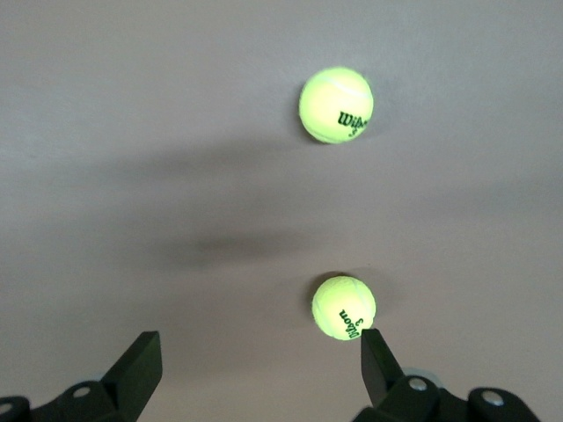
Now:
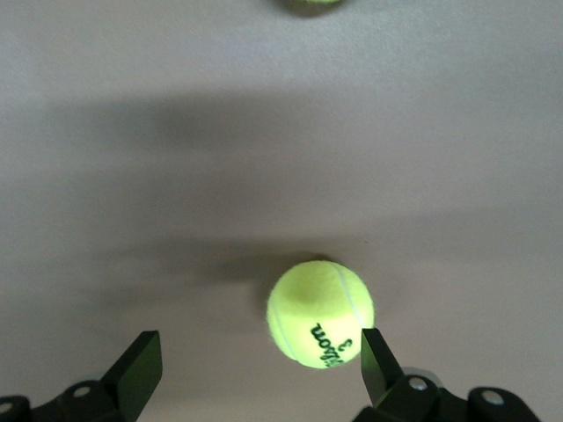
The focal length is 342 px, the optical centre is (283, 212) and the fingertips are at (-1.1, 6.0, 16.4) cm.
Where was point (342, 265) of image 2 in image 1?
[355, 278]
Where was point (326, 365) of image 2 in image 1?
[349, 336]
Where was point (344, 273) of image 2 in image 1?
[356, 282]
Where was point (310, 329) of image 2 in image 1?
[339, 313]
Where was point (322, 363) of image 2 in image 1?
[347, 334]
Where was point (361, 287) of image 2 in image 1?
[367, 290]
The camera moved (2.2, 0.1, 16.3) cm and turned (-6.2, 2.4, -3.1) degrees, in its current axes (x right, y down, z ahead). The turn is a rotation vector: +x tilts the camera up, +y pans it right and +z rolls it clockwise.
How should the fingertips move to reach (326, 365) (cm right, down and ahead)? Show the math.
In image 1: (349, 336)
Lens distortion: small
Without the rotation = (349, 336) rotated by (6.2, -2.4, 3.1) degrees = (327, 298)
Shift in y = 298 − 365 = -67 px
Pixels from centre = 298 − 212 = 86 px
Depth = (focal length × move down − pixels from centre × move ahead) ÷ shift = (342 × 0.1 − 86 × 16.3) ÷ (-67) = (34.2 − 1401.8) ÷ (-67) = -1367.6 ÷ (-67) = 20.4 cm
Right of the camera = (x − centre x) × depth ÷ focal length = (326 − 283) × 20.4 ÷ 342 = 2.6 cm
Down from the camera = (y − centre y) × depth ÷ focal length = (365 − 212) × 20.4 ÷ 342 = 9.1 cm
Offset = (right, down, depth) − fingertips = (2.6, 9.1, 20.4) − (-1.1, 6.0, 16.4) = (3.7, 3.1, 4.0) cm
Between the fingers? no
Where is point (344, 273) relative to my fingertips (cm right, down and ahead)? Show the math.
In image 1: (356, 282)
Lens distortion: small
Without the rotation = (356, 282) rotated by (6.2, -2.4, 3.1) degrees = (337, 247)
Shift in y = 247 − 273 = -26 px
Pixels from centre = 247 − 212 = 35 px
Depth = (focal length × move down − pixels from centre × move ahead) ÷ shift = (342 × 0.1 − 35 × 16.3) ÷ (-26) = (34.2 − 570.5) ÷ (-26) = -536.3 ÷ (-26) = 20.6 cm
Right of the camera = (x − centre x) × depth ÷ focal length = (344 − 283) × 20.6 ÷ 342 = 3.7 cm
Down from the camera = (y − centre y) × depth ÷ focal length = (273 − 212) × 20.6 ÷ 342 = 3.7 cm
Offset = (right, down, depth) − fingertips = (3.7, 3.7, 20.6) − (-1.1, 6.0, 16.4) = (4.8, -2.3, 4.2) cm
Between the fingers? no
